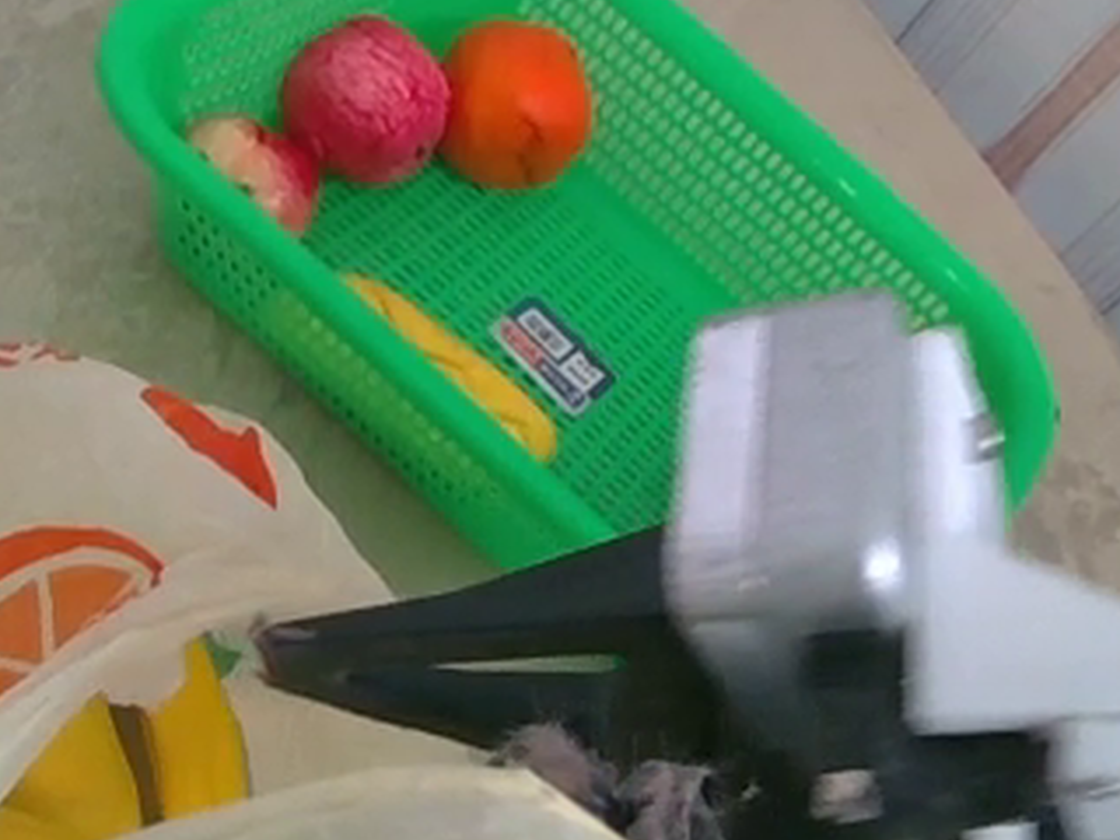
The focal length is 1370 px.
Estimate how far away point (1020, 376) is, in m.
0.596
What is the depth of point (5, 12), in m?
0.583
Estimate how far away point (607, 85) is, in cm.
64.9
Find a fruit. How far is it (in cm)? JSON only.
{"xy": [369, 89], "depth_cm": 56.1}
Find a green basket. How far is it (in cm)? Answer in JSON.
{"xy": [708, 197], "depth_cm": 65.2}
